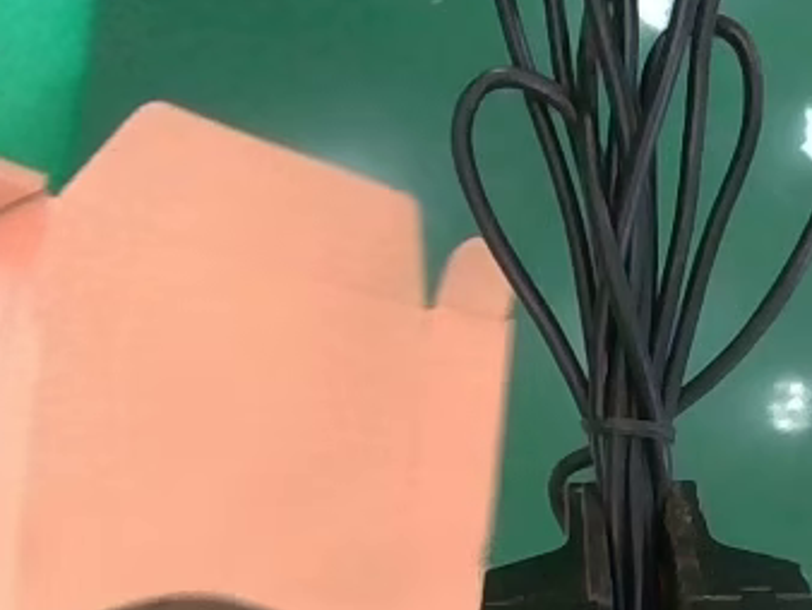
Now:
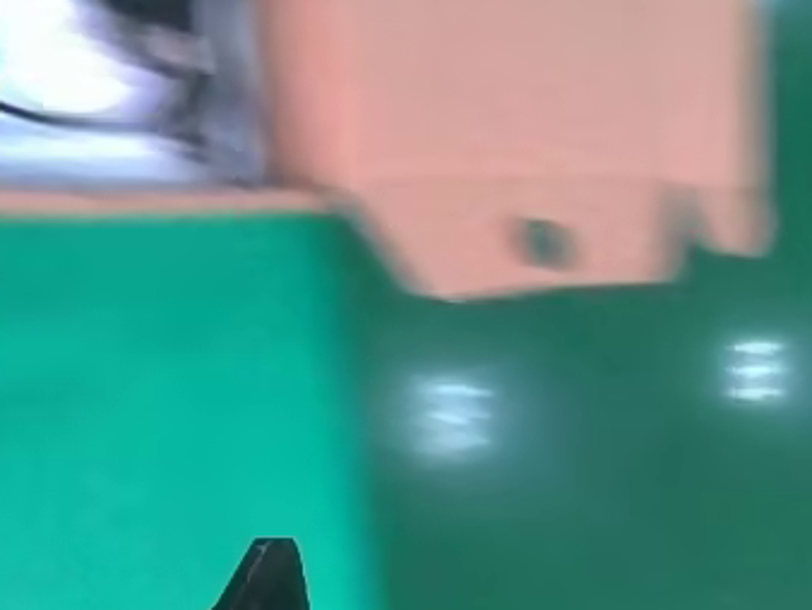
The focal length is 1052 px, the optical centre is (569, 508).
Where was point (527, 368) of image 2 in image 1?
out of view
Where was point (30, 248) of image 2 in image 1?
out of view
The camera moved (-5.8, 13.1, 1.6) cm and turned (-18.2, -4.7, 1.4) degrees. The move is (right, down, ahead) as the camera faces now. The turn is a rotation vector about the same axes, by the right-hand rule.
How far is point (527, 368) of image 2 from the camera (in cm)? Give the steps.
Match in image 1: out of view, so can't triangulate
Depth ~ 58.9 cm
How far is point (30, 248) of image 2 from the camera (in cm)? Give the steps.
Match in image 1: out of view, so can't triangulate
Depth ~ 39.0 cm
